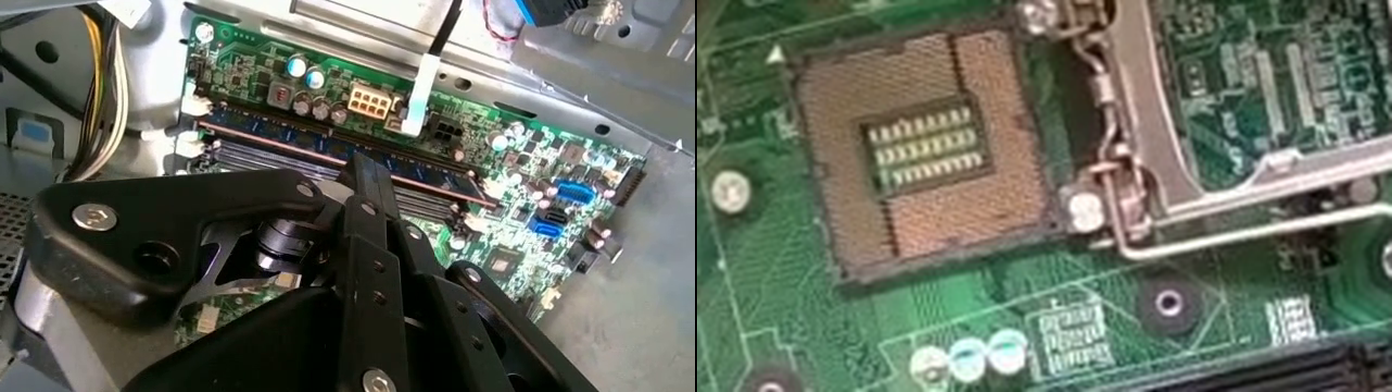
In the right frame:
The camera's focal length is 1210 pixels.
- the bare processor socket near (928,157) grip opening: 1.6 inches
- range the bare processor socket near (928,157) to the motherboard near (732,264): 1.6 inches
